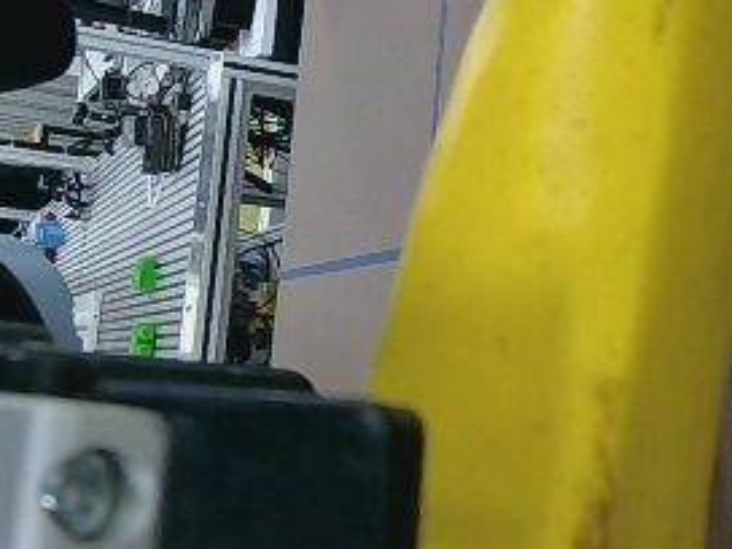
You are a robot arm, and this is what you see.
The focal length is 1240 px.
Pixel [585, 111] appears at a camera distance of 14 cm.
Measured from the camera, the closer of pixel [725, 356] and pixel [219, 130] is pixel [725, 356].
The distance between the lens and pixel [442, 213] is 15 cm.
The image puts pixel [698, 542] at a depth of 14 cm.
The image puts pixel [138, 539] at a depth of 11 cm.
The Euclidean distance from pixel [138, 539] to pixel [219, 130] measures 185 cm.
The z-distance from the camera to pixel [434, 308] is 14 cm.
A string stretched from pixel [585, 111] to pixel [442, 213] would measure 2 cm.
